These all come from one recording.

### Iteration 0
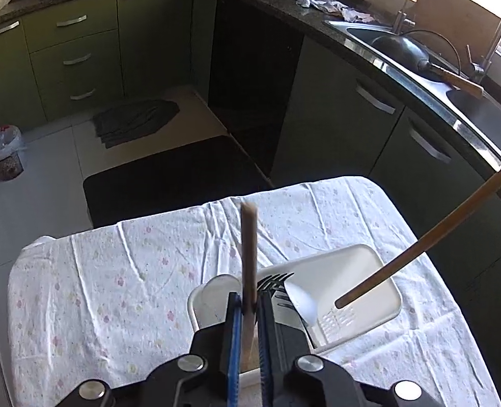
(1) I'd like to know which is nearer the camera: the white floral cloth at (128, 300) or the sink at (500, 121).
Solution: white floral cloth

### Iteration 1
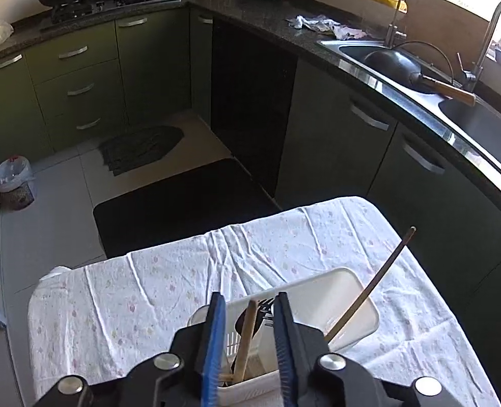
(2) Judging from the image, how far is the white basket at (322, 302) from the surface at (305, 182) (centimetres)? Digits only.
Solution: 91.4
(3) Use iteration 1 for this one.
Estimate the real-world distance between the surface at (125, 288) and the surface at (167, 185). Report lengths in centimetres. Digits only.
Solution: 117.8
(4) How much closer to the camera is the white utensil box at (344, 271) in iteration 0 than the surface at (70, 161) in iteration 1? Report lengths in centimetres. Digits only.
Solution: 140.4
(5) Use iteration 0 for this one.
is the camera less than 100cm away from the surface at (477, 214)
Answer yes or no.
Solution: Yes
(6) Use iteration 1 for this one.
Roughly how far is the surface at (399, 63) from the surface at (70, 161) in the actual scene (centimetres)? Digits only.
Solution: 172.8
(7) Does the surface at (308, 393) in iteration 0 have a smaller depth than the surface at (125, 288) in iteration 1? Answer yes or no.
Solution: Yes
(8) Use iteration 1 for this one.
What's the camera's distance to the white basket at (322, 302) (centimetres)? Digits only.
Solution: 24.7
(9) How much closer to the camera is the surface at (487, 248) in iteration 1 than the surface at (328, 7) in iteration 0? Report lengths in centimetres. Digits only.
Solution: 40.4
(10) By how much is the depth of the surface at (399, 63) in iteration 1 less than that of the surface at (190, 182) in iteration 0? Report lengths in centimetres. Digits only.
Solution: 56.0
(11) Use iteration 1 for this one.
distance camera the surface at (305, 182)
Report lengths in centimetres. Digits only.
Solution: 113.5
